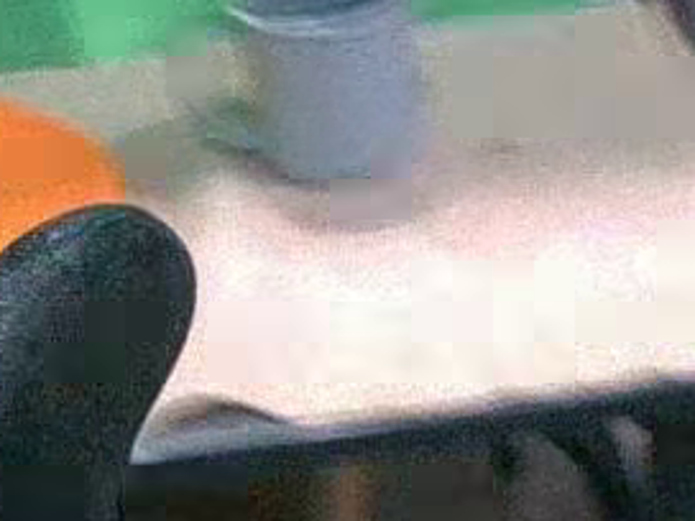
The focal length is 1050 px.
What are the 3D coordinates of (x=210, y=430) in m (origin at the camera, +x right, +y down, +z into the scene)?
(-0.046, 0.057, 0.364)

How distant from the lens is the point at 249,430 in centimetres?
36.2

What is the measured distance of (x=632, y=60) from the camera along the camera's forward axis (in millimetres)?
556

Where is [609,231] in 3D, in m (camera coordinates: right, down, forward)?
(0.111, -0.013, 0.434)

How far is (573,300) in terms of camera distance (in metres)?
0.400

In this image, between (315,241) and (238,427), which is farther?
(315,241)

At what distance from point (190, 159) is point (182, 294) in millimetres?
424

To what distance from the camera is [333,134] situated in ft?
1.535

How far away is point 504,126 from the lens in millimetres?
515

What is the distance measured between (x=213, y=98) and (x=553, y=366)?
27.8 centimetres

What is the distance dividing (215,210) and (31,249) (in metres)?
0.394

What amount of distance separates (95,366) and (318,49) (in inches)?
14.93

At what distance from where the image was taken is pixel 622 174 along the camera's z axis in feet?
1.539

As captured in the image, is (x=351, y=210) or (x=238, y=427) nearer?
(x=238, y=427)

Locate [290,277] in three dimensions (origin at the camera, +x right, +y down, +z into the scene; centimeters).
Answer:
(-2.3, 0.6, 43.2)

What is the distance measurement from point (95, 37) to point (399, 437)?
370mm

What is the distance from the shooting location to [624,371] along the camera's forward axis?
36.4 centimetres

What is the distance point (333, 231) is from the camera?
455mm

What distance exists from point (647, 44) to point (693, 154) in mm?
112

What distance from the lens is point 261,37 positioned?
45.3 centimetres
